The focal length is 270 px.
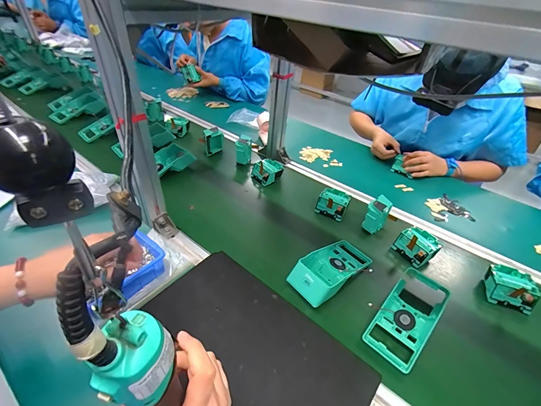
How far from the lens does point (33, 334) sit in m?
0.444

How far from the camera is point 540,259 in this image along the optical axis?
644 mm

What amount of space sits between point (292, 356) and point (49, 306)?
40.1 centimetres

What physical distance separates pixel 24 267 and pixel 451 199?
37.77 inches

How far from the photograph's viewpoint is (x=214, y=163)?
0.892 meters

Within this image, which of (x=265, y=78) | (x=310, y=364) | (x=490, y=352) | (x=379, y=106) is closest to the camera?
(x=310, y=364)

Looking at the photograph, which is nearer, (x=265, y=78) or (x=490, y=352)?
(x=490, y=352)

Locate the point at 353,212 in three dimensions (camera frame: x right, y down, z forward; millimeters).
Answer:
(213, 24, 705)

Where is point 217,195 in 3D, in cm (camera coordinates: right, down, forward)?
(-15.7, -2.1, 82.0)

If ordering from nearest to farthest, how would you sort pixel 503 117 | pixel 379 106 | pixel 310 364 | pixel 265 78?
pixel 310 364 < pixel 503 117 < pixel 379 106 < pixel 265 78

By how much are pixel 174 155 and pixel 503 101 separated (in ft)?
3.238

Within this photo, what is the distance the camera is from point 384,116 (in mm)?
1022

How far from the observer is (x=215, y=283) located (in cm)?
50.4

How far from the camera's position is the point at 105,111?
3.512ft

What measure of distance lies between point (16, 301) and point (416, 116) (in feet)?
3.576

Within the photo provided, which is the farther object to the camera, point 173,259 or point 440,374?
point 173,259

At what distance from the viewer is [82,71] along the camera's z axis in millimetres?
1245

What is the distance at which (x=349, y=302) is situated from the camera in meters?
0.523

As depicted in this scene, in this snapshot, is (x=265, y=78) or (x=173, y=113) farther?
(x=265, y=78)

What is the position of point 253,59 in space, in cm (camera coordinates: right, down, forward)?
(-7.9, -66.0, 126.8)

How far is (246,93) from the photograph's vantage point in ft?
4.270

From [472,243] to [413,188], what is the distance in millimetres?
225

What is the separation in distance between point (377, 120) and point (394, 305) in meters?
0.788
